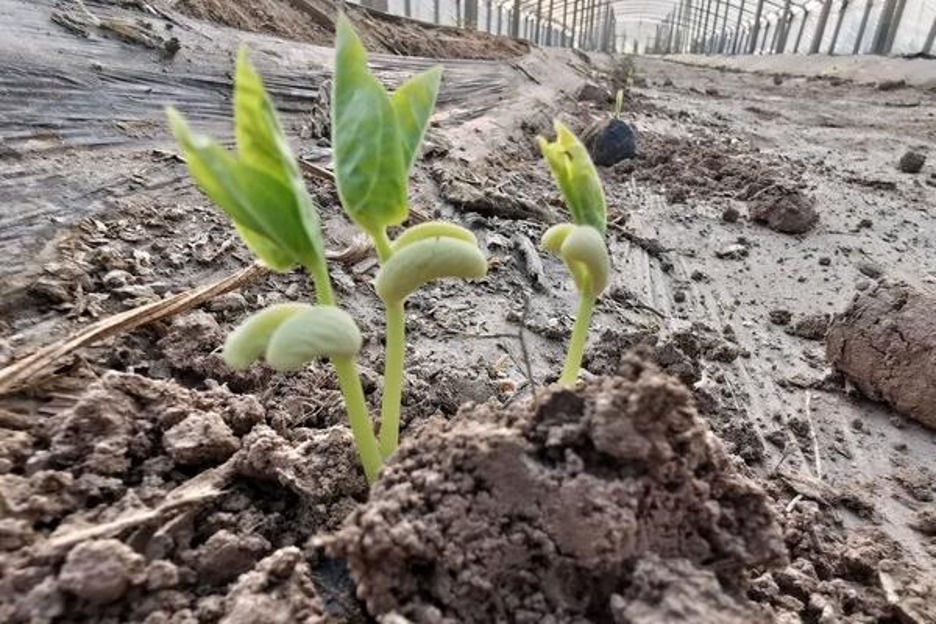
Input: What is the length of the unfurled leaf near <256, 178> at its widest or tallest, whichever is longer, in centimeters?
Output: 4.1 centimeters
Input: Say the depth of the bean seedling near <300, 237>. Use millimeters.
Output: 191 millimeters
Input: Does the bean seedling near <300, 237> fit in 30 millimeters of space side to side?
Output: No
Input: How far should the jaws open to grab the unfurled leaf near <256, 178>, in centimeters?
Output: 1.8 centimeters
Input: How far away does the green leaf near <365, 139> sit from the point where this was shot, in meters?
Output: 0.194 meters
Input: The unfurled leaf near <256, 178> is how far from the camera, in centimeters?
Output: 18.2 centimeters
